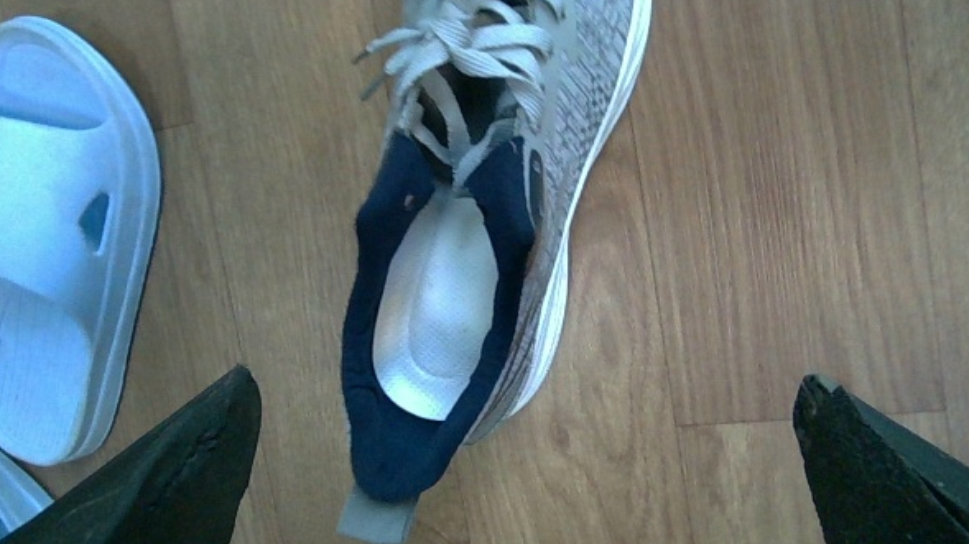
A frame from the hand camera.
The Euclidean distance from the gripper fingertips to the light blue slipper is 28.8 centimetres.
